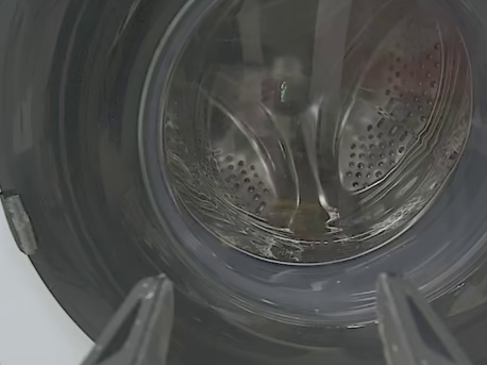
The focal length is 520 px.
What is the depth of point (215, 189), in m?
0.46
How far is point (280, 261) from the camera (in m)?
0.51
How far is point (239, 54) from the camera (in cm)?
40.0
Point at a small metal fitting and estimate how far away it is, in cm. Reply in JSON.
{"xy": [17, 224], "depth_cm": 37.8}
